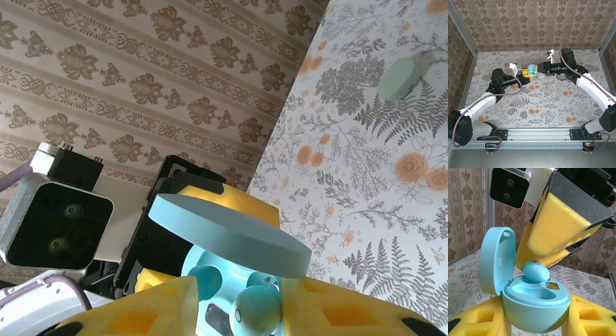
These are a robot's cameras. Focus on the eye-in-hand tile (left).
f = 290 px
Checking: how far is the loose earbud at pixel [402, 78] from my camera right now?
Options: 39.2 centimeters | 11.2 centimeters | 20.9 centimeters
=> 39.2 centimeters
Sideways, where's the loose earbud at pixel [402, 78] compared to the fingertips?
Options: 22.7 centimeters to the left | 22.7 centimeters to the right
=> 22.7 centimeters to the right
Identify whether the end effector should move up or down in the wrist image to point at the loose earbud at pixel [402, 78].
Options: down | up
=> up
